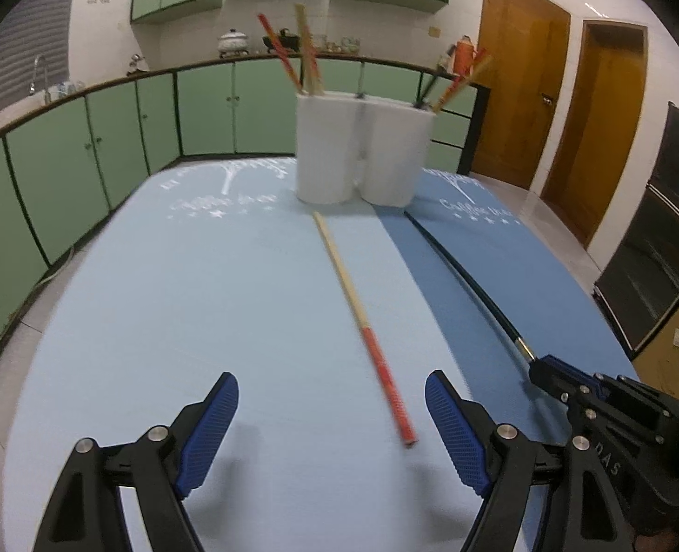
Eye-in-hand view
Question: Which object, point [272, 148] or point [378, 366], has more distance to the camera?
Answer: point [272, 148]

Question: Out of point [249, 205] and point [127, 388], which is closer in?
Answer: point [127, 388]

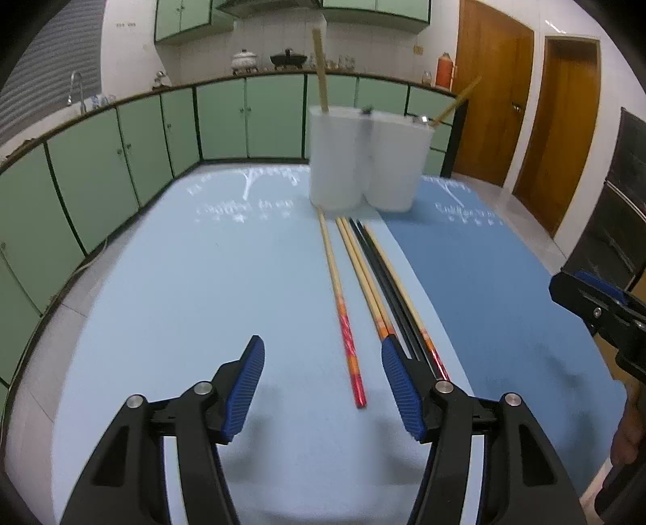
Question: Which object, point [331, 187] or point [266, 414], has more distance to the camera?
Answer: point [331, 187]

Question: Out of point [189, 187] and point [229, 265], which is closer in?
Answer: point [229, 265]

